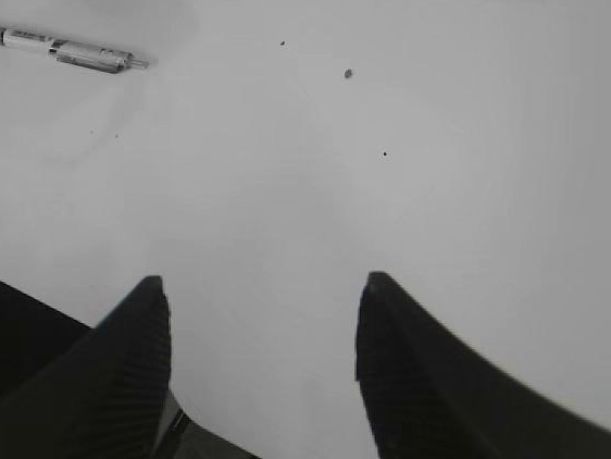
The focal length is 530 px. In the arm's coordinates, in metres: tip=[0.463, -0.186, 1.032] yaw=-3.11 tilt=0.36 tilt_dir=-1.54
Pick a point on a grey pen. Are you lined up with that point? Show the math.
Grey pen: pixel (85, 56)
Going straight down, the gripper lands at: (253, 190)
Gap right in the picture ≈ -0.112 m
Gap up in the picture ≈ 0.093 m
Picture right, in the arm's axes = (cos(yaw), sin(yaw)) = (cos(-3.11), sin(-3.11)) = (-1.000, -0.032)
Picture up, in the arm's axes = (-sin(yaw), cos(yaw)) = (0.032, -1.000)
Move = gap right · picture right + gap up · picture up = -0.112 · (-1.000, -0.032) + 0.093 · (0.032, -1.000) = (0.115, -0.089) m
New position = tip + move = (0.463, -0.186) + (0.115, -0.089) = (0.578, -0.275) m
Length of the move = √(0.115² + (-0.089)²) = 0.145 m
Lined up (within 0.02 m)? 0.145 ≥ 0.02, so no
